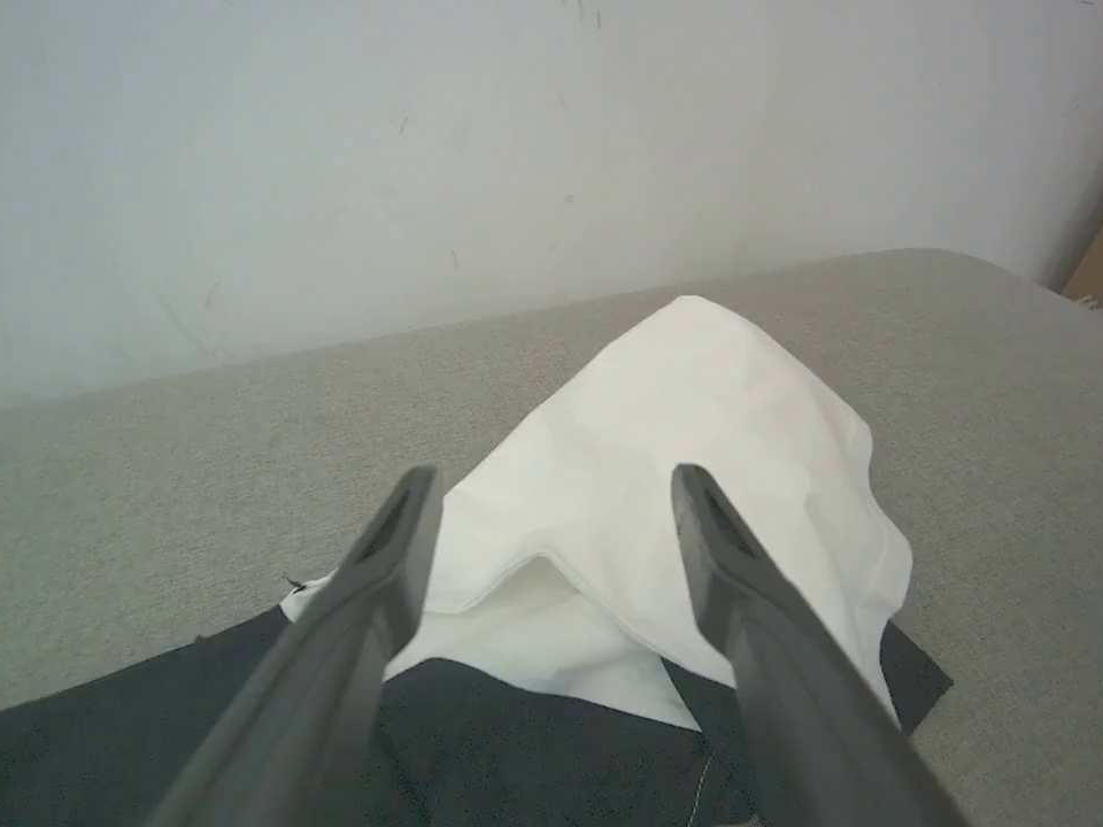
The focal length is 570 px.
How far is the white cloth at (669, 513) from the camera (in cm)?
26.2
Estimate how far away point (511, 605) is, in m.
0.238
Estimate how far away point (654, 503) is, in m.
0.238
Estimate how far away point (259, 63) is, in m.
0.425
